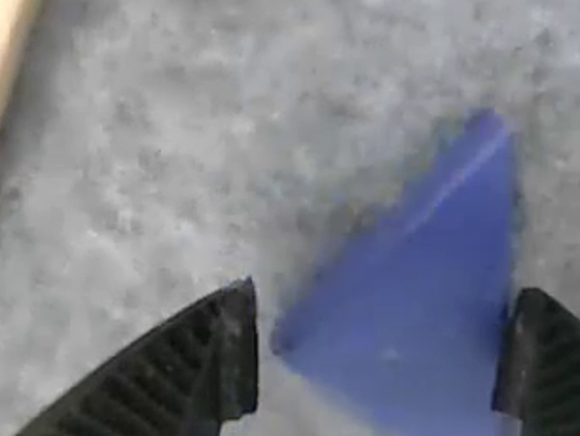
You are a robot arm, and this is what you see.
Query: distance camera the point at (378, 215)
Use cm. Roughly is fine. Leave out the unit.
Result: 13
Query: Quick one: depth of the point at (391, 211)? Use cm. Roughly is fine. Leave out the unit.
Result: 12
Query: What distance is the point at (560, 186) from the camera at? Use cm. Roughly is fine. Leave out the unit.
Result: 12
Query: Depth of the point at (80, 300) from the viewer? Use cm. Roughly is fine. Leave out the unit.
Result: 14
